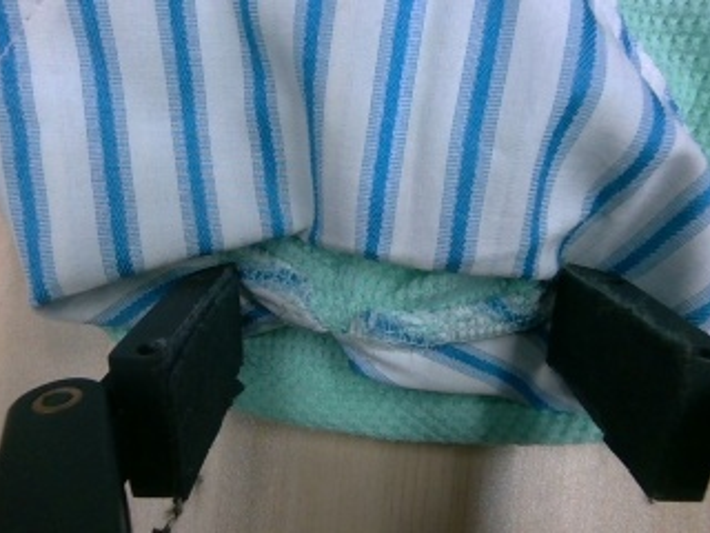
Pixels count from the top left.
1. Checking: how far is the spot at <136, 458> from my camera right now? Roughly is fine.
7 centimetres
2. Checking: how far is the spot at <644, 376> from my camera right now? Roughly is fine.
7 centimetres
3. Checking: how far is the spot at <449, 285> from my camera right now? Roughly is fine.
10 centimetres
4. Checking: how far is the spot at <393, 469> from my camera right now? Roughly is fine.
11 centimetres
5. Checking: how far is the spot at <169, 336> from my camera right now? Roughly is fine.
7 centimetres
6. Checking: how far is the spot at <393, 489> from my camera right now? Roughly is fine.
11 centimetres
